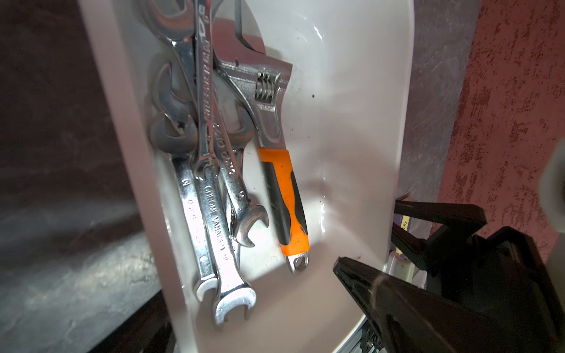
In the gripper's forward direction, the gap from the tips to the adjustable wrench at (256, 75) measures 75mm.
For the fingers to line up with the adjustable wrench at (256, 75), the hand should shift 15mm left.
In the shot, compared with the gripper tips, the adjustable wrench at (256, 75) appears higher.
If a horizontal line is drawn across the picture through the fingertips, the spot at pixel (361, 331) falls below it.
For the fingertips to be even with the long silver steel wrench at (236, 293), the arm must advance 29mm.
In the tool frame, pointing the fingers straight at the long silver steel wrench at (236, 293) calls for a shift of 31mm left and 47mm down.
